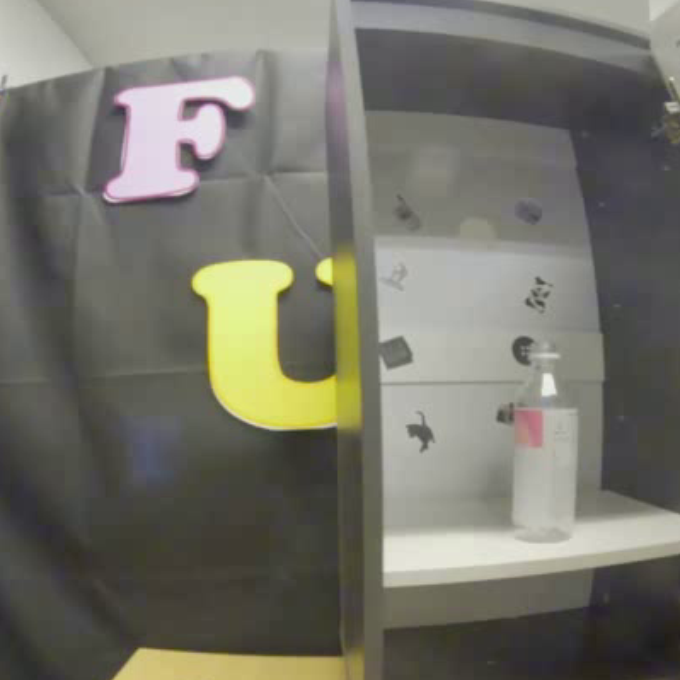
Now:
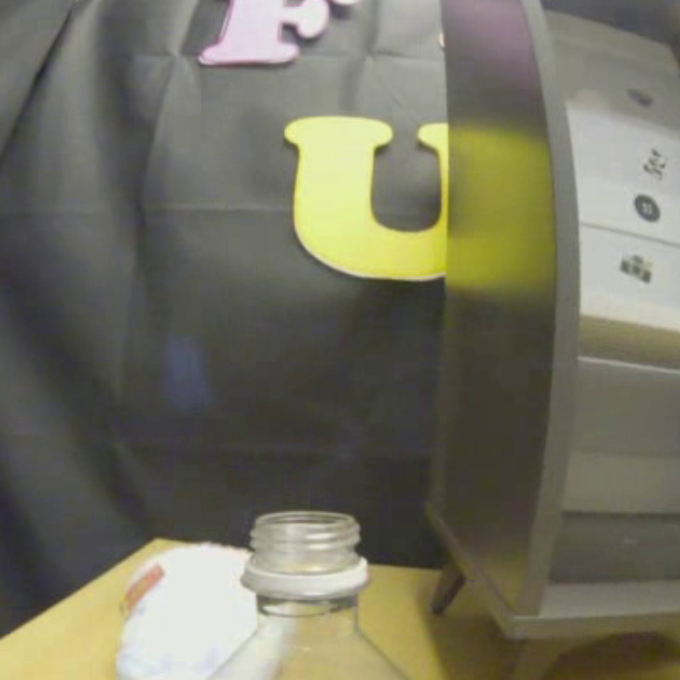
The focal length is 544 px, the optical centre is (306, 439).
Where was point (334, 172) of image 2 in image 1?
[241, 326]
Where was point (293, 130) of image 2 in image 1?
[200, 280]
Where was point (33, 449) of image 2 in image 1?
[27, 589]
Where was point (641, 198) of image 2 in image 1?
[520, 340]
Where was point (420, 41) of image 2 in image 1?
[314, 149]
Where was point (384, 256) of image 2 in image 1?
[291, 408]
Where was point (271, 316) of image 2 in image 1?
[202, 469]
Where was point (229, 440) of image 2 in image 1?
[184, 572]
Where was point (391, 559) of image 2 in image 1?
[331, 651]
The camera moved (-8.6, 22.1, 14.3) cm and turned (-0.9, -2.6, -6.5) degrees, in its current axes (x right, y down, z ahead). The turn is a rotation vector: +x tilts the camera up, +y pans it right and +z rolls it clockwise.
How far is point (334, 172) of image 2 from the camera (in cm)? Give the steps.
In image 1: (241, 326)
Lens distortion: too large to triangulate
Depth by eye ≈ 73.2 cm
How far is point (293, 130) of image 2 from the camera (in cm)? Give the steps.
In image 1: (200, 280)
Lens distortion: too large to triangulate
Depth by eye ≈ 73.7 cm
